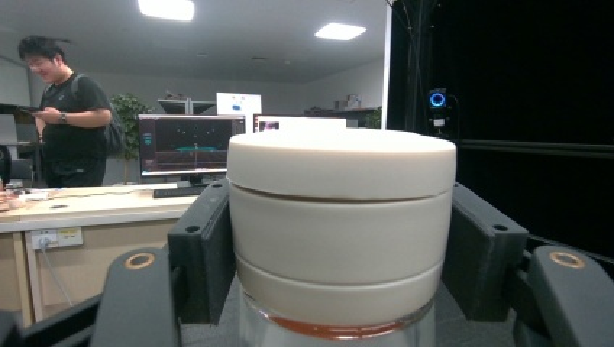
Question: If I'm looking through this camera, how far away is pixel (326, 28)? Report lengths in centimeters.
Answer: approx. 412.0 cm

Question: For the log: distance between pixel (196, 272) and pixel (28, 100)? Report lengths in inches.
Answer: approx. 266.0 in

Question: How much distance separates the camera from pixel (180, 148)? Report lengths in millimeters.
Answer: approx. 1699 mm

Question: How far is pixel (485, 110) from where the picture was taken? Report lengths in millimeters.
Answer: approx. 1086 mm

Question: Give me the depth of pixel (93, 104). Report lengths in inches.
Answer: approx. 74.8 in

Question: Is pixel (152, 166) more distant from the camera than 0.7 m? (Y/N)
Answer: Y

